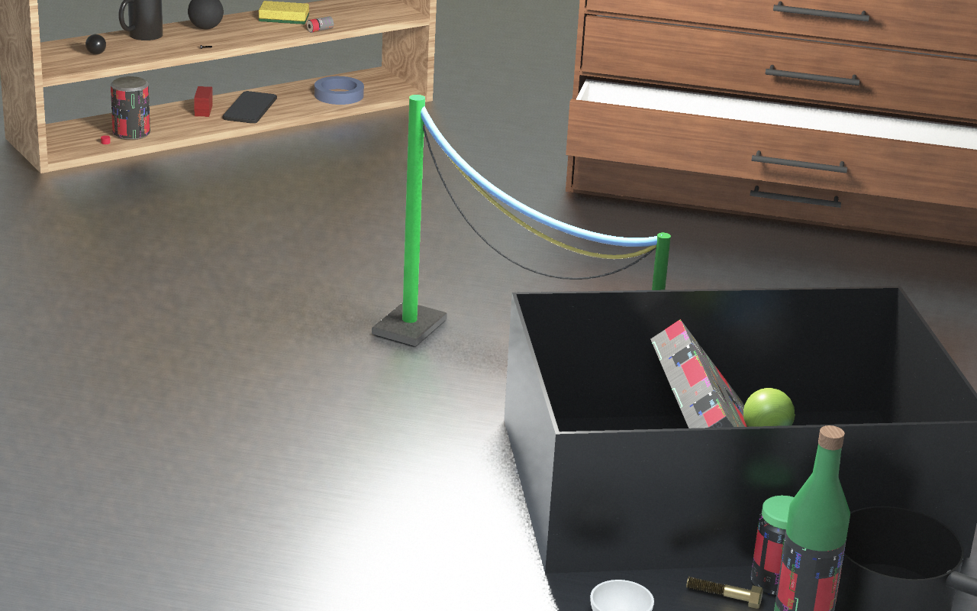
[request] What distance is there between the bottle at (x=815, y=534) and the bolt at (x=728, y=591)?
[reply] 0.20 meters
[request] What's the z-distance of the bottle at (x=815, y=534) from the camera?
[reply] 2.32 meters
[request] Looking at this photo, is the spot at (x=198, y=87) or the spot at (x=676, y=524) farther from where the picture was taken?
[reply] The spot at (x=198, y=87)
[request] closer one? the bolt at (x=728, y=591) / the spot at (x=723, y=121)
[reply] The bolt at (x=728, y=591)
